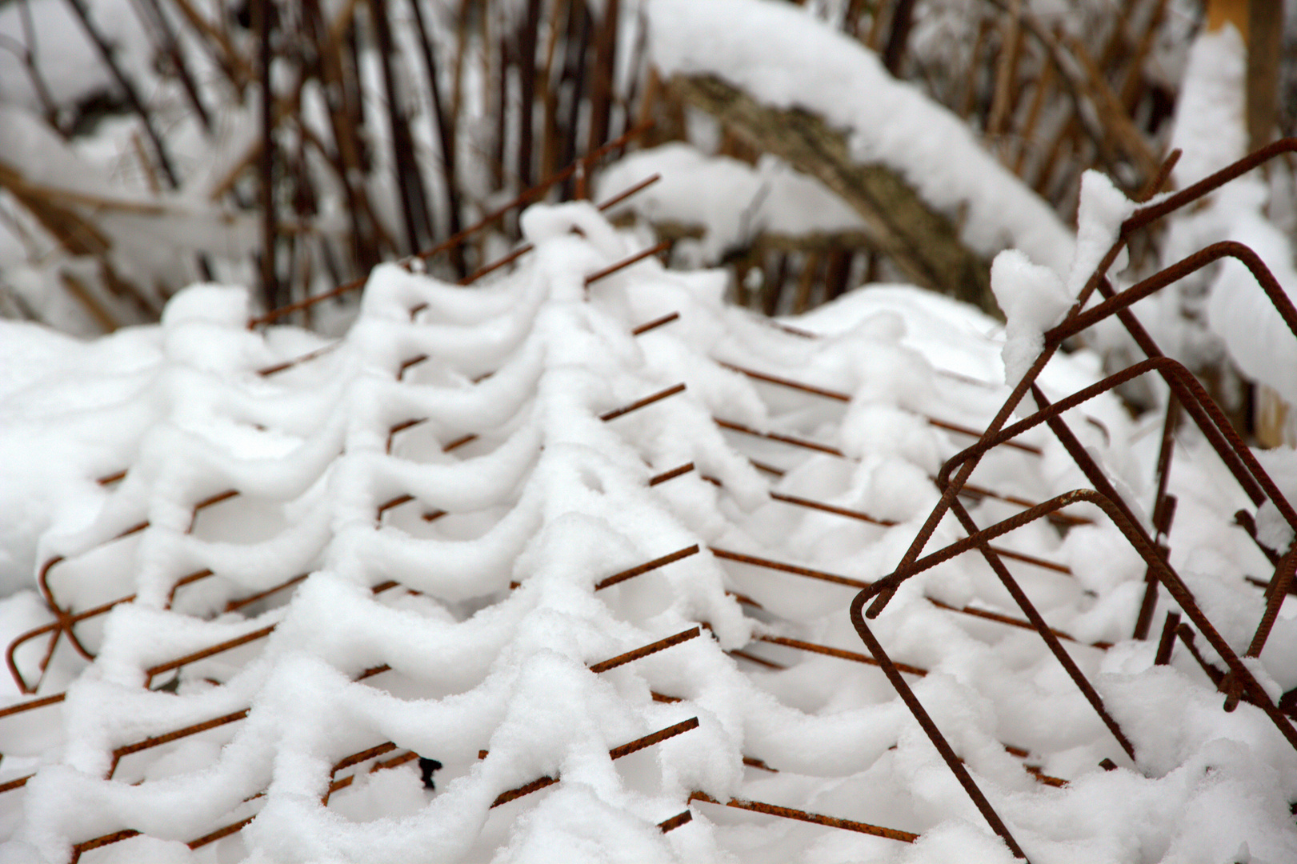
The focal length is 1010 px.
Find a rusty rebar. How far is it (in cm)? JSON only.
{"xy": [808, 818], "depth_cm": 77.8}
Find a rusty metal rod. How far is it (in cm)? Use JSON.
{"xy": [478, 227], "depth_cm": 122.0}
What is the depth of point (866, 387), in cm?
119.5
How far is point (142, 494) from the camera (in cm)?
109.3
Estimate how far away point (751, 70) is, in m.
1.67
